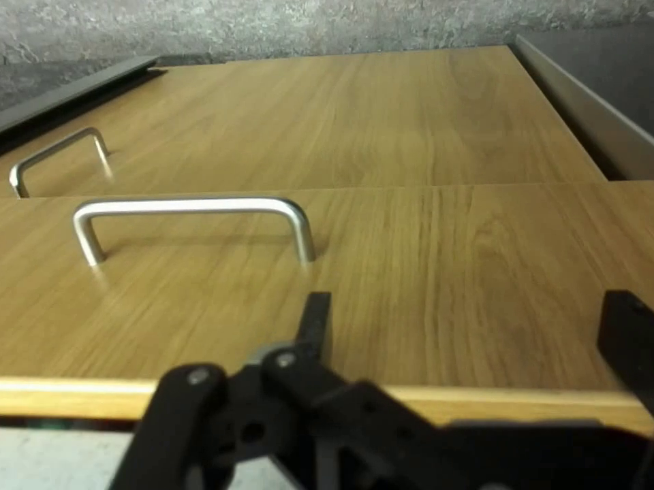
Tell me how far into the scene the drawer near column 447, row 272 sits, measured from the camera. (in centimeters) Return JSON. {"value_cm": 21.3}
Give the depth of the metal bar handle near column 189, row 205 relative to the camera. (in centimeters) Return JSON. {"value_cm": 22.5}
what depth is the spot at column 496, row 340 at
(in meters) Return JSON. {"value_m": 0.175}
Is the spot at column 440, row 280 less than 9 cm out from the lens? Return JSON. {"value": false}
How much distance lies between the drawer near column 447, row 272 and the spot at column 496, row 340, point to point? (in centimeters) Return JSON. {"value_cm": 4.5}
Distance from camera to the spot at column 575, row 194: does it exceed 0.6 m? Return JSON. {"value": false}
